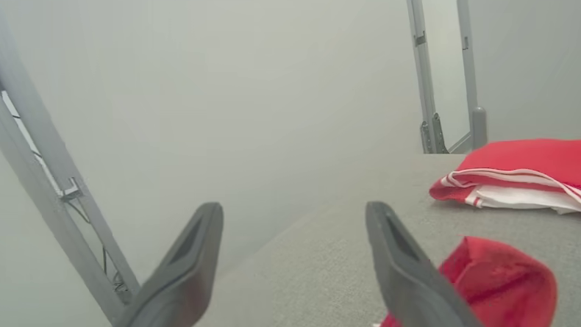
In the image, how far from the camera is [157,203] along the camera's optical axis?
2.117 ft

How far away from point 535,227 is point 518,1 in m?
0.86

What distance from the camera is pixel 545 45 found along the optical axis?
93.6 cm

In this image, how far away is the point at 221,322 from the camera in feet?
1.16

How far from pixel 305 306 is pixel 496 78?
3.384 feet

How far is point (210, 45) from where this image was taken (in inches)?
26.78

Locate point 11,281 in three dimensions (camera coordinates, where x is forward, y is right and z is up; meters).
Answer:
(0.509, -0.390, -0.165)

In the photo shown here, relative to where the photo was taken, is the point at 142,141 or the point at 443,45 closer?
the point at 142,141

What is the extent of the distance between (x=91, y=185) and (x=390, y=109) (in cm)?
80.1

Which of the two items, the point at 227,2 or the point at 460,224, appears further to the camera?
the point at 227,2

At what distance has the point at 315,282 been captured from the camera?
1.189 feet

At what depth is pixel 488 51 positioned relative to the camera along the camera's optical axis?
1.06 m

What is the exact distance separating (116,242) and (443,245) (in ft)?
1.66

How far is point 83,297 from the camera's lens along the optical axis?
575 millimetres

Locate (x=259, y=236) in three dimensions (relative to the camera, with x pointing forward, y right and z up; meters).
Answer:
(0.797, -0.067, -0.159)

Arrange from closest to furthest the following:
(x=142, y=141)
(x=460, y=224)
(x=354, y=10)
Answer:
(x=460, y=224), (x=142, y=141), (x=354, y=10)

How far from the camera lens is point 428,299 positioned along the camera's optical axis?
2.69 inches
